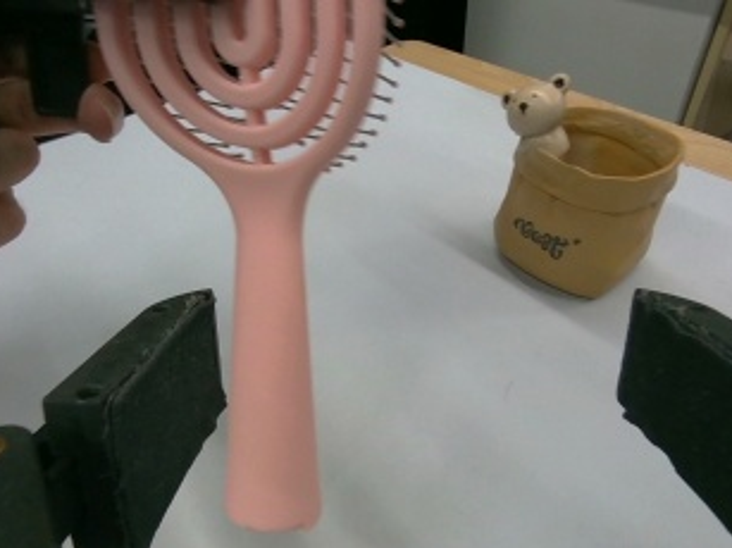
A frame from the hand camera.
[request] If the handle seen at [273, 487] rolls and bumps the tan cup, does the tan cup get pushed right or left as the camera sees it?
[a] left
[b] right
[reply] b
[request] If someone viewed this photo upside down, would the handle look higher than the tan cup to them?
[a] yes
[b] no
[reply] a
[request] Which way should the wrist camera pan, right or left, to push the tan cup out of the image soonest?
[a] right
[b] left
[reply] b
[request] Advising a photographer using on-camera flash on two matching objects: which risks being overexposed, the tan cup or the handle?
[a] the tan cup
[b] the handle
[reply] b
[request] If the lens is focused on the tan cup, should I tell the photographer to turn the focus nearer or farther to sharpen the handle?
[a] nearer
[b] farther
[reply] a
